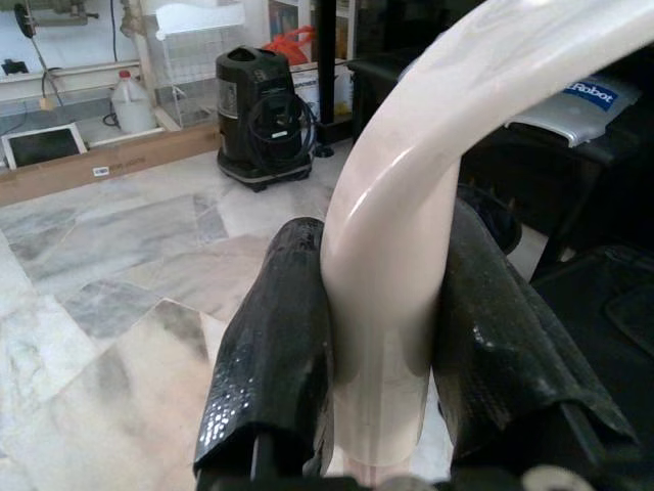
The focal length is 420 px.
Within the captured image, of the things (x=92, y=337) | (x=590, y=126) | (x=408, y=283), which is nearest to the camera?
(x=408, y=283)

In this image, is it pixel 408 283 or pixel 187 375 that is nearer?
pixel 408 283

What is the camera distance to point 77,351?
881 millimetres

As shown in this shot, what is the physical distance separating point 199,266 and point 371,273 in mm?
1082

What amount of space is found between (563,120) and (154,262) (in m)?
0.988

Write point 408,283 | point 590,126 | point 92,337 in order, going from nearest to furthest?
1. point 408,283
2. point 590,126
3. point 92,337

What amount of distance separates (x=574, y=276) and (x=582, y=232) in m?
0.127

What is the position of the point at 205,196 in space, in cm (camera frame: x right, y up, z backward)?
(-39.3, 13.4, -134.6)

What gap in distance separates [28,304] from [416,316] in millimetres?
1178

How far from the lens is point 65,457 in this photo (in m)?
0.719

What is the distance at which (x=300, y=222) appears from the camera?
8.4 cm

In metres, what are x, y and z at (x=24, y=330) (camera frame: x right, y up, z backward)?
(-0.677, -0.208, -0.923)

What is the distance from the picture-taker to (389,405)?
8.2 centimetres

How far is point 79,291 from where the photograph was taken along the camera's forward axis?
1016 mm

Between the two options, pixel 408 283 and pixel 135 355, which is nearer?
pixel 408 283

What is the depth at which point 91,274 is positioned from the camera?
106.1 cm

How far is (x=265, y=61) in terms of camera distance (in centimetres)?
123.4

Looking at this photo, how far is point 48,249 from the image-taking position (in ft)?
3.740

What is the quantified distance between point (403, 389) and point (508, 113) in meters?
0.054

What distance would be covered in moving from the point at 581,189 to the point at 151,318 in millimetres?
949

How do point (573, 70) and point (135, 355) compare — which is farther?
point (135, 355)

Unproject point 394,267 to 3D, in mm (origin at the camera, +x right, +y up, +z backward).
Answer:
(10, -4, -60)

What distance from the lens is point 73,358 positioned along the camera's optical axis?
2.849 ft
